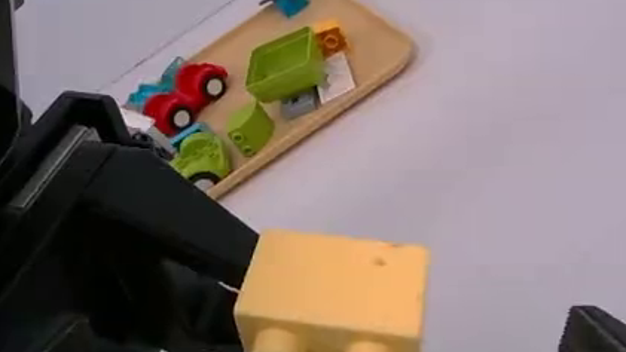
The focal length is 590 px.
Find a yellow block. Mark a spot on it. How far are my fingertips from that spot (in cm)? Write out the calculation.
Where the fingertips would meet: at (330, 342), depth ≈ 9.5 cm
Yellow block: at (332, 291), depth ≈ 10.3 cm
Forward = object depth − fingertip depth = 10.3 − 9.5 = 0.8 cm
Right of the fingertips ≈ 0.0 cm
Down from the fingertips ≈ -0.6 cm
Straight-line distance = √(forward² + right² + down²) = √(0.8² + 0.0² + (-0.6)²) = 1.0 cm
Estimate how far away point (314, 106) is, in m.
0.511
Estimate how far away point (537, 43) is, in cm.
44.3
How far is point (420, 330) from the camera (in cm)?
9.6
